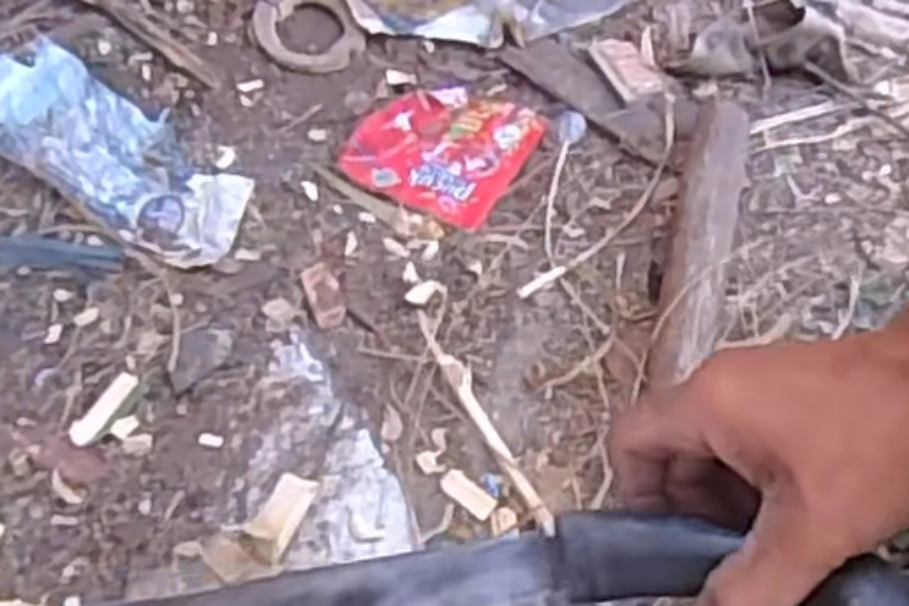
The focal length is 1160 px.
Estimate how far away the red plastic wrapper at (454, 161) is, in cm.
71.5
